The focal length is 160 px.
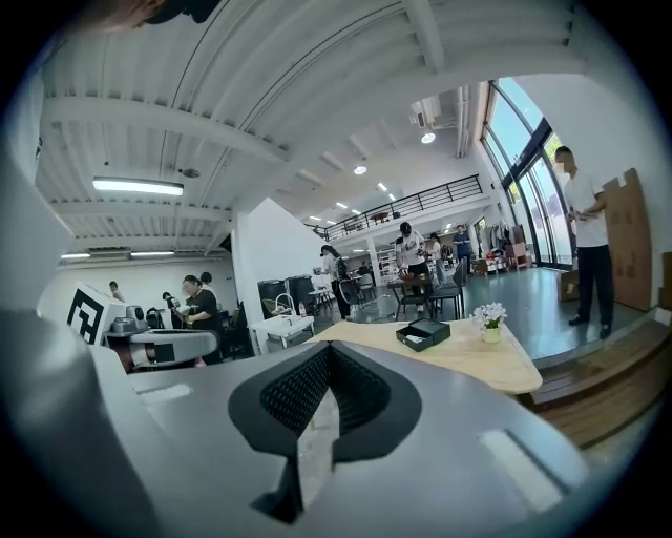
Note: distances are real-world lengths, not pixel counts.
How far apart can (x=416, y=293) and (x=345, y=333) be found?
1.77 metres

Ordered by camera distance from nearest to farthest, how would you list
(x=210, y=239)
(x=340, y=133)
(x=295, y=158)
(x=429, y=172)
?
(x=340, y=133), (x=295, y=158), (x=210, y=239), (x=429, y=172)

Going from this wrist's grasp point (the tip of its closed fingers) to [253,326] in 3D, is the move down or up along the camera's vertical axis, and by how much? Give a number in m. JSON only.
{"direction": "down", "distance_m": 0.689}

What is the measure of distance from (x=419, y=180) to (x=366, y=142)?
2.69 metres

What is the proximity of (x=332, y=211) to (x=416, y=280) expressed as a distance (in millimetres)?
8344

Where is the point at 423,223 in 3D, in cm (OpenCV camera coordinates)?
(357.3, -167.6, 577.7)

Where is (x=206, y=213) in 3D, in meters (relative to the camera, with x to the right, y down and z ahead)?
(-2.396, -0.958, 2.422)

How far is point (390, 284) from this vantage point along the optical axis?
221.6 cm

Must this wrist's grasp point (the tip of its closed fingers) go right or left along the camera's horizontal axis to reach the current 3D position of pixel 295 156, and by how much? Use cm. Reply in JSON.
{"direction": "left", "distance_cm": 45.5}

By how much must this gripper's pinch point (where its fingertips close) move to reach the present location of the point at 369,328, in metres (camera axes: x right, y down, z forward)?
(0.296, 0.478, 1.156)

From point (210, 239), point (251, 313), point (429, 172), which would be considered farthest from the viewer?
point (429, 172)

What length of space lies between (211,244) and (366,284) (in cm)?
436.8

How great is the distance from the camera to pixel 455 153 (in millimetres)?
4676

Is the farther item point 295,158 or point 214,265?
point 214,265

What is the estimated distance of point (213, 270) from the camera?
14.929 feet

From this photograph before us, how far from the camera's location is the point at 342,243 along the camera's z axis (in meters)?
7.85

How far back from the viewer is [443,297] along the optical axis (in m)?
1.71

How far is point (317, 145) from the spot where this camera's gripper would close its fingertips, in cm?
194.3

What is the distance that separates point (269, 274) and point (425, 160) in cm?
726.8

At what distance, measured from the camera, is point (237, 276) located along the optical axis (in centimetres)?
307.4

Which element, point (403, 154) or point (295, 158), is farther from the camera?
point (403, 154)

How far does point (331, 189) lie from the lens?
815.8 centimetres

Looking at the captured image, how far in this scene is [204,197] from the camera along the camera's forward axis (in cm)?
207.1

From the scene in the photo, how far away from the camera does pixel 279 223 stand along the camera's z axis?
13.724ft

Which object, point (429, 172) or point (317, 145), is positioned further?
point (429, 172)

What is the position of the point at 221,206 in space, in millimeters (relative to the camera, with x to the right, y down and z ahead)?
(-2168, -1120, 2560)

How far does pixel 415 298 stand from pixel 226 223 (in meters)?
3.74
